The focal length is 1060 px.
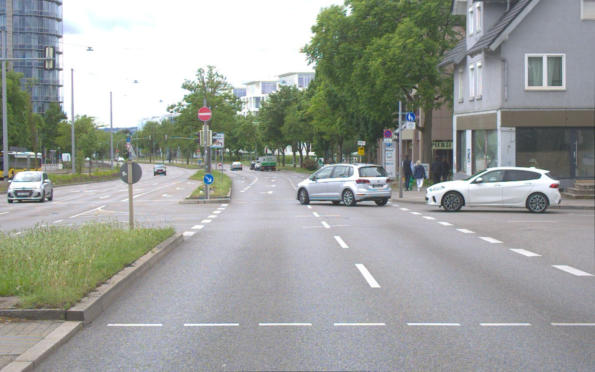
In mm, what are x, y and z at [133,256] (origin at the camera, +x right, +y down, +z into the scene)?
(-2227, 1012, 14560)

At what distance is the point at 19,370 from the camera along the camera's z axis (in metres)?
7.62

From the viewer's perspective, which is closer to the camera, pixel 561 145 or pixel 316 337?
pixel 316 337

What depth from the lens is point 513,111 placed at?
143 ft

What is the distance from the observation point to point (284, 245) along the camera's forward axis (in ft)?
63.3

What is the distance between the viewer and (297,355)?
28.3 ft

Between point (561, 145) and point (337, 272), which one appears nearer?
point (337, 272)

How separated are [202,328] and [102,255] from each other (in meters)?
4.54

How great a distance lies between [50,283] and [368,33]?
171ft

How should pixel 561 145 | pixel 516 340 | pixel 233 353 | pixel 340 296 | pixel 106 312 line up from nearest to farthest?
pixel 233 353
pixel 516 340
pixel 106 312
pixel 340 296
pixel 561 145

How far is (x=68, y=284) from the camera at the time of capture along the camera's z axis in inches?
425

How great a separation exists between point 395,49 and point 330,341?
50.6 m

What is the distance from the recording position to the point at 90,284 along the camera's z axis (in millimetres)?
11326

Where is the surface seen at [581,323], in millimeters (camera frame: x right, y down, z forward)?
(2850, 1403, 10587)

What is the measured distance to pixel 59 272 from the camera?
11407mm

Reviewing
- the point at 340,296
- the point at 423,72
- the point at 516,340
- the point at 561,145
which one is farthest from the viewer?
the point at 423,72

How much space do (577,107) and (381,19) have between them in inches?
747

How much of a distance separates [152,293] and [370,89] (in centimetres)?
4897

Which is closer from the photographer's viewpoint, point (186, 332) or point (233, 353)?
point (233, 353)

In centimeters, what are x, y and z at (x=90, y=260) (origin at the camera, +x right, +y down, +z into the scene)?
(-255, 96, 1319)

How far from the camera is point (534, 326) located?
33.3 ft

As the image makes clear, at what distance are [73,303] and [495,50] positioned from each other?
1399 inches

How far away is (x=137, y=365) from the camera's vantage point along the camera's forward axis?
811 centimetres
